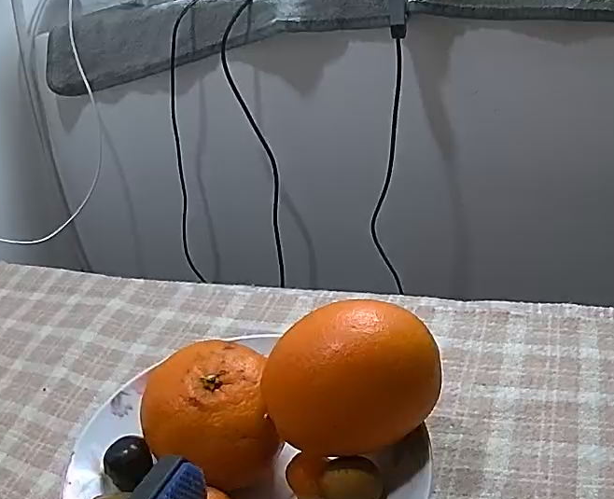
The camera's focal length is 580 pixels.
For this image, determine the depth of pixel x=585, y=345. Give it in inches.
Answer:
12.4
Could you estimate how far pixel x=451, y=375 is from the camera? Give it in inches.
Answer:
12.4
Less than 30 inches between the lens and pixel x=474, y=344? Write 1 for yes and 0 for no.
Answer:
1
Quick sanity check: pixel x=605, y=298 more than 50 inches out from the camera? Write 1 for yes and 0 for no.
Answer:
0
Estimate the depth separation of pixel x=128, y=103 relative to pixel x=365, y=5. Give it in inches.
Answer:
5.6
